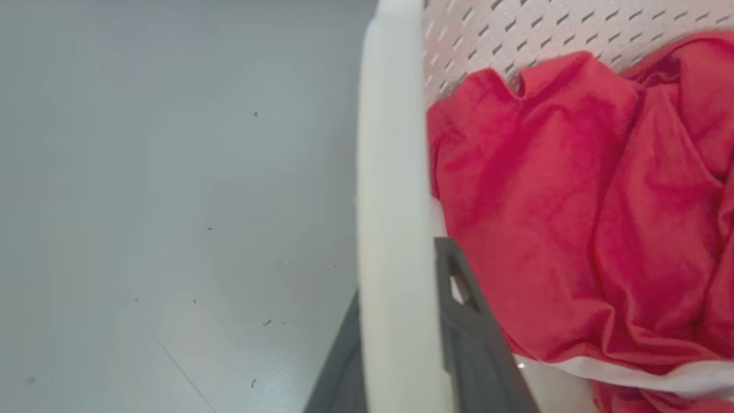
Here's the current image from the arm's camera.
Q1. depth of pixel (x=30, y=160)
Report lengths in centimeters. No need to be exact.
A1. 21 cm from the camera.

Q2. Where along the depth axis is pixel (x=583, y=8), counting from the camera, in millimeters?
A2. It's roughly 174 mm from the lens.

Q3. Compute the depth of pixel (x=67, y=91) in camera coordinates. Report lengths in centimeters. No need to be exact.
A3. About 21 cm.

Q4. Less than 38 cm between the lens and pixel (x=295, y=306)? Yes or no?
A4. Yes.

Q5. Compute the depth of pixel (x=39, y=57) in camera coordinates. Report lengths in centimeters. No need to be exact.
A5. 21 cm, roughly.

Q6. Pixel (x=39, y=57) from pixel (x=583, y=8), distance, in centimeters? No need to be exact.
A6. My estimate is 25 cm.

